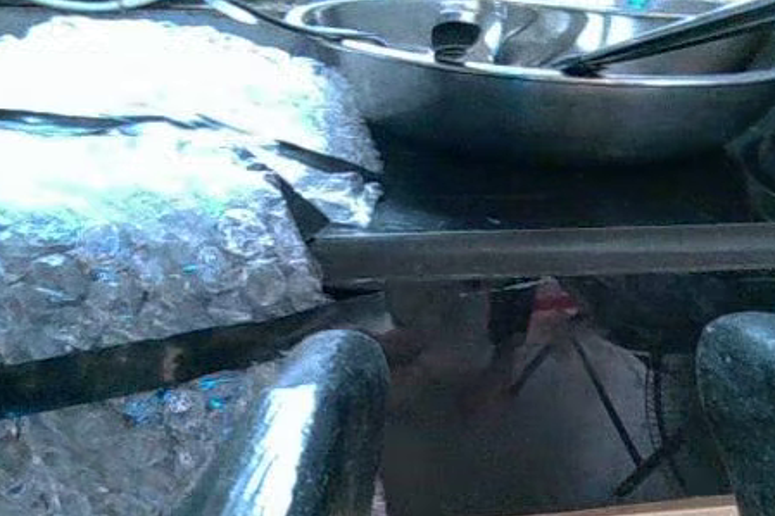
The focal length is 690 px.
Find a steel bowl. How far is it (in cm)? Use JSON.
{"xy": [684, 102], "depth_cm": 19.8}
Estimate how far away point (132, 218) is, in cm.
14.6
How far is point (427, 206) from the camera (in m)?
0.196
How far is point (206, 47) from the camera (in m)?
0.200
